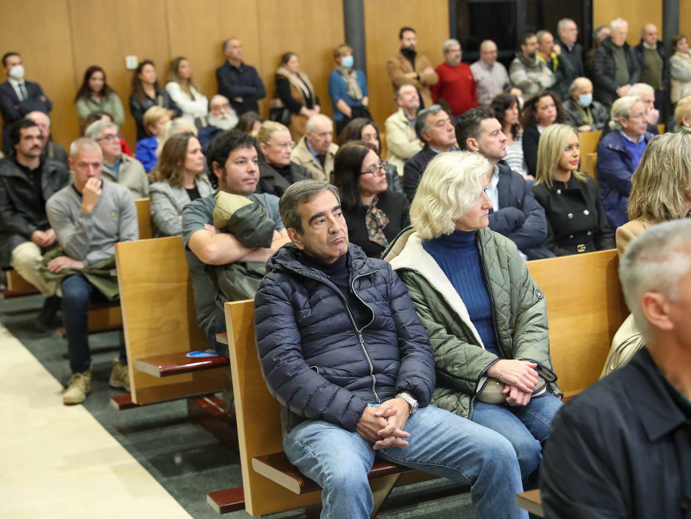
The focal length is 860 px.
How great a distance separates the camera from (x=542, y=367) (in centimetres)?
258

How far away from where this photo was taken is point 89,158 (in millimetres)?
4349

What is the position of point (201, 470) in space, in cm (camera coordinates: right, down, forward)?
(-55, 81, 329)

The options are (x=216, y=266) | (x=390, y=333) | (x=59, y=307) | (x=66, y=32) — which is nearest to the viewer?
(x=390, y=333)

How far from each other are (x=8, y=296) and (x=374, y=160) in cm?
244

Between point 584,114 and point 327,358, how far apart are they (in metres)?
5.89

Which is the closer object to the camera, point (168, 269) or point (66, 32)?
point (168, 269)

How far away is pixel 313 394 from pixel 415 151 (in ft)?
14.3

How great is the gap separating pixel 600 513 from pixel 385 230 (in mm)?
2439

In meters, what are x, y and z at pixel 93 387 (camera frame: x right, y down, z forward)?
(-1.24, 0.63, 4.24)

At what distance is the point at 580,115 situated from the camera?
7.66 m

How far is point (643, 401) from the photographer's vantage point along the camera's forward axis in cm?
144

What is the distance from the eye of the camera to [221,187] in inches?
141

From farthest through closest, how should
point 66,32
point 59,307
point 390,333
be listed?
point 66,32, point 59,307, point 390,333

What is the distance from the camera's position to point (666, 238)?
1457mm

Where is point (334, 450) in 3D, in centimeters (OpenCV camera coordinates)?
(-3, 50, 224)

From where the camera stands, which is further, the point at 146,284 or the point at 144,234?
the point at 144,234

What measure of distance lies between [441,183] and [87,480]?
1.73 meters

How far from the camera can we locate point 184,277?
11.7ft

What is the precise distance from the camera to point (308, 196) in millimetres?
2570

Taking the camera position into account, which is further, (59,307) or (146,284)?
(59,307)

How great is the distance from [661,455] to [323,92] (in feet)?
30.6

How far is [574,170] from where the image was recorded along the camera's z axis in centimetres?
425
